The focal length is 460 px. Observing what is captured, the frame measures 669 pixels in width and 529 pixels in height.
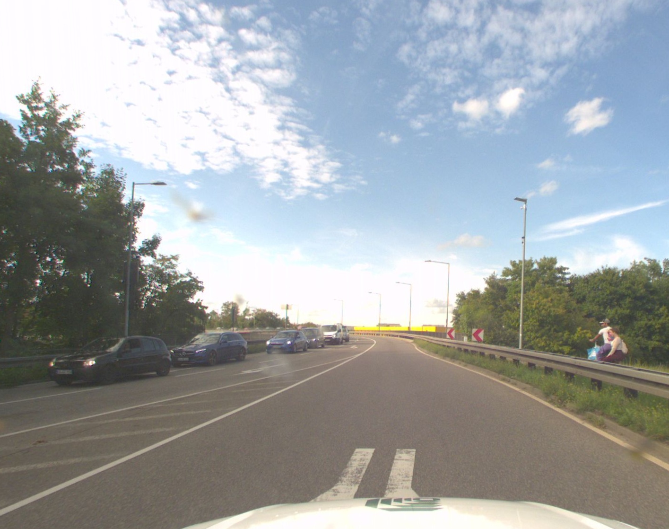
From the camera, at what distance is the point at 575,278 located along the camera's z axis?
45.4 metres

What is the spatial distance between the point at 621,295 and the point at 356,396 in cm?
3786

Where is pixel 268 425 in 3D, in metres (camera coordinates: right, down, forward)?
(-1.00, 2.48, 7.12)

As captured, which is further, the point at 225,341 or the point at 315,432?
the point at 225,341

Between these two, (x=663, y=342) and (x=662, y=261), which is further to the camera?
(x=662, y=261)

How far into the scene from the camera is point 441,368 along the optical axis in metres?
15.8

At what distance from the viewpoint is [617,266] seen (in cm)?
3915

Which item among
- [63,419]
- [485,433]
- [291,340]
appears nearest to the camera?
[485,433]

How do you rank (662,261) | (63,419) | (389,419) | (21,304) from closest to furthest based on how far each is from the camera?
(389,419), (63,419), (21,304), (662,261)

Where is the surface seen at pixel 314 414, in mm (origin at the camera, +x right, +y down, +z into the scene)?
(-324, 2593, 7913)

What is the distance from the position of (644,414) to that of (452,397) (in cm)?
435

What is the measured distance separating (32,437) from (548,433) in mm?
7354

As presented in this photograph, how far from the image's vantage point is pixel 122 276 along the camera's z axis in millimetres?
27926

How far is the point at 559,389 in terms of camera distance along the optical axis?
26.8 feet

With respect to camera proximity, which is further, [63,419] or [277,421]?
[63,419]

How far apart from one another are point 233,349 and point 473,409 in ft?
52.8

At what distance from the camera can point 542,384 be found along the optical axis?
353 inches

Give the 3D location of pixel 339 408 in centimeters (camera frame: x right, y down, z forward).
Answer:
(13, 266, 840)

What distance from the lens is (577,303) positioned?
3911 centimetres

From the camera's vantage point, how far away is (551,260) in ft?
150

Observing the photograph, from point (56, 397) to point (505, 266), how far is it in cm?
4479

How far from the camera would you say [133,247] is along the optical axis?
27.0m

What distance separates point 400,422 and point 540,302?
98.5 ft
